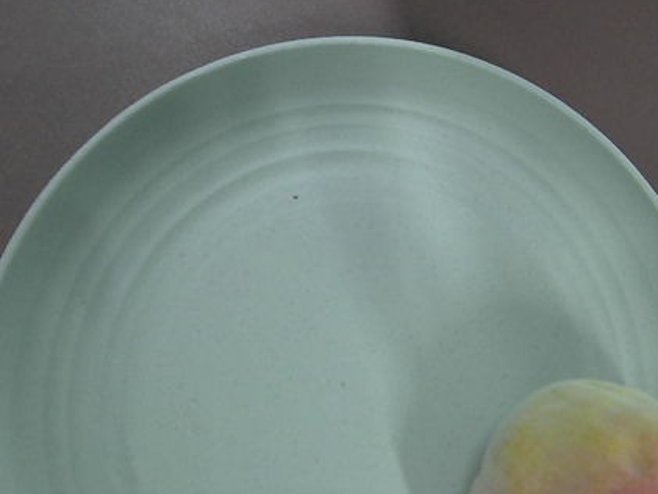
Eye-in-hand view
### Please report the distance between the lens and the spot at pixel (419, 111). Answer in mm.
~243 mm

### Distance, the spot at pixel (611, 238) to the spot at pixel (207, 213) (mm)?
~136 mm

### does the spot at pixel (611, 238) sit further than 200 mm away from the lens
yes

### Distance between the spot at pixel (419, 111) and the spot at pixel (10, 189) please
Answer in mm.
~138 mm

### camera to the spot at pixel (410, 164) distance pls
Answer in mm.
~247 mm

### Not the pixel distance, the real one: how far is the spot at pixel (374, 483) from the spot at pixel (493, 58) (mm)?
~156 mm

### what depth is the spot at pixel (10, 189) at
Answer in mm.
~238 mm

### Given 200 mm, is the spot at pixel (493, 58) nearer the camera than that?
no

